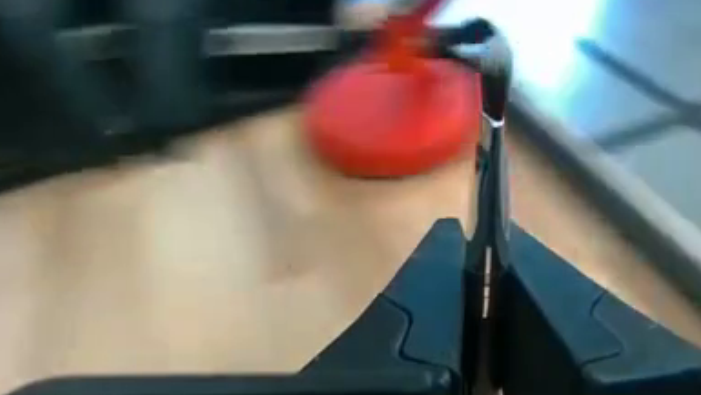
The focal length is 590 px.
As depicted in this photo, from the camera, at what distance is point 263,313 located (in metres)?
0.370

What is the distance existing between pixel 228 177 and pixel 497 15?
7.385 ft

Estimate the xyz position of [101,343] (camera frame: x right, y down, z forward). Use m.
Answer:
(-0.144, 0.084, 0.375)

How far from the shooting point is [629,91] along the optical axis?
1.888 meters

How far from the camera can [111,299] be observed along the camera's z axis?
1.313 ft

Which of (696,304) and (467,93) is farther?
(467,93)

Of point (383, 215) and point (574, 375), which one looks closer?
point (574, 375)

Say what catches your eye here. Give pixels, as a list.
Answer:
- thin brush (488, 172)

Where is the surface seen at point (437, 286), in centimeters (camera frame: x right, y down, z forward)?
(1.2, 1.1, 7.7)

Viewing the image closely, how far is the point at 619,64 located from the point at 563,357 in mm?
2235

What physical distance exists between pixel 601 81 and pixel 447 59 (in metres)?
1.666

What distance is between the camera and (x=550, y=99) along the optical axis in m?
1.938

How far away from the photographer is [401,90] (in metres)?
0.481

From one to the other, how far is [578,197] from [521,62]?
188.7cm

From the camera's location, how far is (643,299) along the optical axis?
0.324m

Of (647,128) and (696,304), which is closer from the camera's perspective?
(696,304)

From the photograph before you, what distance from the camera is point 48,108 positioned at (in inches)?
6.23

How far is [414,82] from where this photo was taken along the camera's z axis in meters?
0.469
